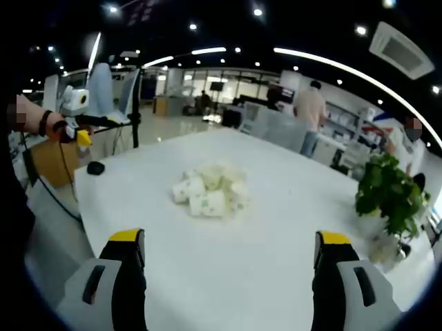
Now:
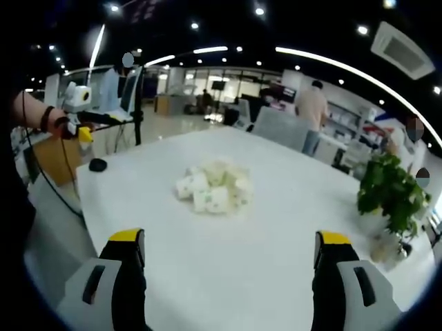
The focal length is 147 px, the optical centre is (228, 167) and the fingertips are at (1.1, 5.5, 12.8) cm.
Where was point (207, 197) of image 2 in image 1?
[203, 201]
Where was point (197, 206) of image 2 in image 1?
[193, 210]
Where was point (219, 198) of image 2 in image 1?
[215, 202]
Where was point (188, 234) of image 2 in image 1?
[185, 237]
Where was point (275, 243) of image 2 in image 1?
[272, 246]
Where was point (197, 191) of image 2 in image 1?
[193, 195]
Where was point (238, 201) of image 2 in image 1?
[234, 205]
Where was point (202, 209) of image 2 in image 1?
[198, 213]
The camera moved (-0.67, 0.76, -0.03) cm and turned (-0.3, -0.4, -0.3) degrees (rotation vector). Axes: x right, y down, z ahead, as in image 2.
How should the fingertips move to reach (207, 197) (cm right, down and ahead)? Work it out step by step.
Match in image 1: (203, 201)
Lens distortion: small
Without the rotation = (203, 201) rotated by (0.3, 0.4, 0.3) degrees = (204, 200)
Disparity in x = 204 - 207 = -3 px, too small to triangulate
Depth by eye ≈ 34.3 cm
Right of the camera ≈ -4.9 cm
Down from the camera ≈ 7.2 cm
From the fingertips = (right, down, depth) - fingertips = (-4.9, 7.2, 34.3) - (1.1, 5.5, 12.8) = (-6.0, 1.7, 21.5) cm
Between the fingers? no
